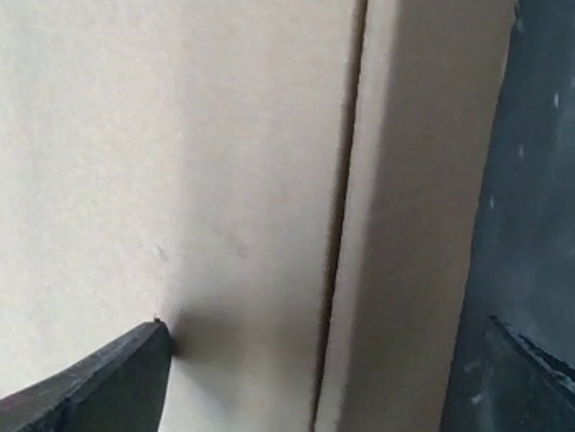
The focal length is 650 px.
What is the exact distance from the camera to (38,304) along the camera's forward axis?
194mm

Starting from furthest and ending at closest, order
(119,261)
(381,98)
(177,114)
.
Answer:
(119,261), (177,114), (381,98)

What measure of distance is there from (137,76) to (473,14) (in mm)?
72

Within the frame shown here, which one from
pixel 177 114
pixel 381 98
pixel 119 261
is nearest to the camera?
pixel 381 98

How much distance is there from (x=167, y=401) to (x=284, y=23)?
0.095 meters

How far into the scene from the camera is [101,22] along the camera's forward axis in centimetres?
15.0

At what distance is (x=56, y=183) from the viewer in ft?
0.572

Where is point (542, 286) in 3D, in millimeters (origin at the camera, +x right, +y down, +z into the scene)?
(63, 17, 153)

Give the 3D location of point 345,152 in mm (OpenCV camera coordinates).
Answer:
(10, -11, 113)

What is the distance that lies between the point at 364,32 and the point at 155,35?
0.168 feet

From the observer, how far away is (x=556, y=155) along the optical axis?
0.482 feet

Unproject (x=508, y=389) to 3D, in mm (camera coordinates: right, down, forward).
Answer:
(44, 35, 124)

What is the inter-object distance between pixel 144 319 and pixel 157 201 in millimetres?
31

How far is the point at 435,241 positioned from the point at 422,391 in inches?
1.69

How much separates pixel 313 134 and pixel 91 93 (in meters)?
0.067

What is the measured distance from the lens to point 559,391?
0.097 m

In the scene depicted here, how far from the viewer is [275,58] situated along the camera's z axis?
0.118 m

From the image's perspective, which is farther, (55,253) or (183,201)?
(55,253)

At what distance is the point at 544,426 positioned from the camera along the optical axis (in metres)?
0.103

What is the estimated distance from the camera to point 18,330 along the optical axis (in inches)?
8.15

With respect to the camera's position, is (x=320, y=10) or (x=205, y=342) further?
(x=205, y=342)

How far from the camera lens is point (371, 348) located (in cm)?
13.1
